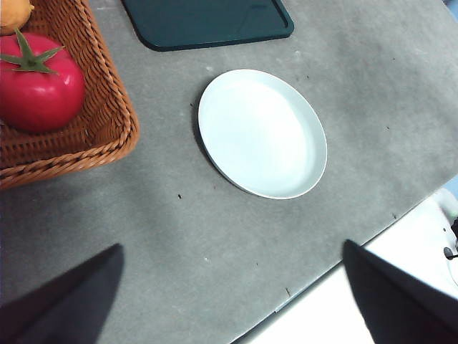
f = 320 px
Suppose the image is cut in two down the middle and only the right piece is saved. Is the tomato near 41,93 in the saved piece? No
If someone said the camera shows the tomato near 41,93 on the gripper's left, would you agree or disagree? Agree
